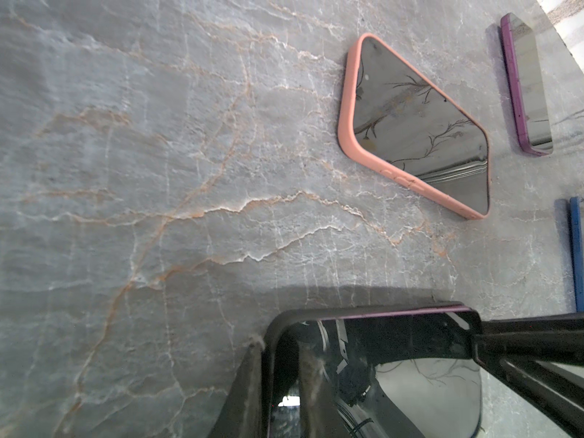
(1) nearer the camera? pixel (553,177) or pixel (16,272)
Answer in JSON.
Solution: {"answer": "pixel (16,272)"}
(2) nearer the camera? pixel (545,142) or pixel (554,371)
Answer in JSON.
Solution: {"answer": "pixel (554,371)"}
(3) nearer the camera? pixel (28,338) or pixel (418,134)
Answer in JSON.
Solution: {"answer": "pixel (28,338)"}
